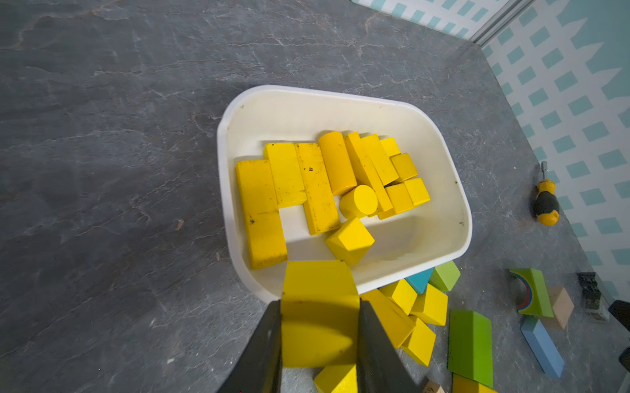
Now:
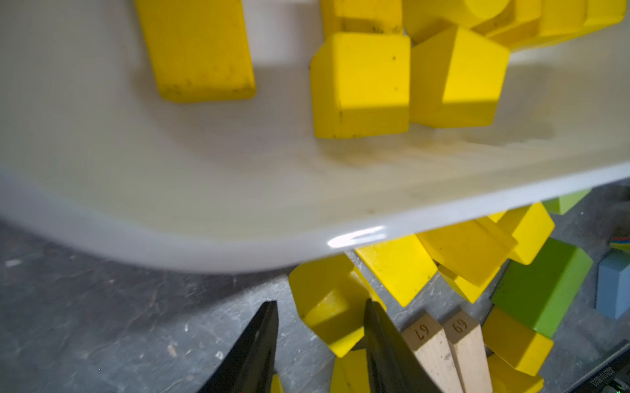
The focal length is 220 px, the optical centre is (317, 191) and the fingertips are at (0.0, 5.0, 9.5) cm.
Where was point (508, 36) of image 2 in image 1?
[382, 216]
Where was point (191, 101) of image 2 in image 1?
[265, 267]
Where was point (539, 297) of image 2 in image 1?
[469, 353]
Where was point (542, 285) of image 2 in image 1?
[467, 344]
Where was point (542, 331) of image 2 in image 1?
[482, 381]
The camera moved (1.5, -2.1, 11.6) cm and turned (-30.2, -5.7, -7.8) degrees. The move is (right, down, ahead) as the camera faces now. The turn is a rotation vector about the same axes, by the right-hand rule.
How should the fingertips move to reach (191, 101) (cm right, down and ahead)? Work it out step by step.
In image 1: (265, 267)
Lens distortion: small
Without the rotation = (265, 267) rotated by (30.2, 5.7, 7.8) degrees = (288, 142)
Shift in x = 288 − 191 = 97 px
Pixels from centre = 288 − 317 = -29 px
Depth = (focal length × move right − pixels from centre × move ahead) ÷ shift = (220 × 1.5 − (-29) × 11.6) ÷ 97 = (330 − (-336.4)) ÷ 97 = 666.4 ÷ 97 = 6.9 cm
Right of the camera ≈ -4.0 cm
Down from the camera ≈ -2.6 cm
From the fingertips = (right, down, depth) − fingertips = (-4.0, -2.6, 6.9) − (0.0, 5.0, 9.5) = (-4.0, -7.6, -2.6) cm
Between the fingers? no
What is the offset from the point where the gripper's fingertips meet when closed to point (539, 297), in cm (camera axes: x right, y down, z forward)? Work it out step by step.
In image 1: (469, 353)
Lens distortion: small
Without the rotation = (469, 353) rotated by (30.2, 5.7, 7.8) degrees = (453, 236)
Shift in x = 453 − 539 = -86 px
Pixels from centre = 453 − 317 = 136 px
Depth = (focal length × move right − pixels from centre × move ahead) ÷ shift = (220 × 1.5 − 136 × 11.6) ÷ (-86) = (330 − 1577.6) ÷ (-86) = -1247.6 ÷ (-86) = 14.5 cm
Right of the camera ≈ 14.7 cm
Down from the camera ≈ 6.6 cm
From the fingertips = (right, down, depth) − fingertips = (14.7, 6.6, 14.5) − (0.0, 5.0, 9.5) = (14.7, 1.6, 5.0) cm
Between the fingers? no
